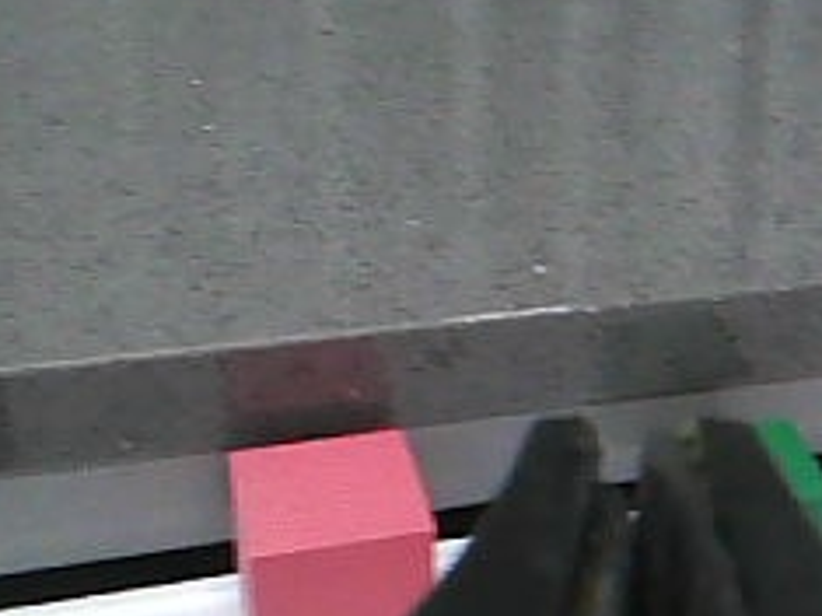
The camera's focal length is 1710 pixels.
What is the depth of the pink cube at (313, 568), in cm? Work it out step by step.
Real span ≈ 5.8 cm
Edge pixels: (244, 578), (431, 553)
Span in pixels = √((431 − 244)² + (578 − 553)²) = 189 px
Distance from the camera = focal length × real span ÷ span in pixels = 1710 × 5.8 ÷ 189 = 52.5 cm
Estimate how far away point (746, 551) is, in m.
0.100
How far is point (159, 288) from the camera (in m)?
0.614
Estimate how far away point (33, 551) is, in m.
0.598
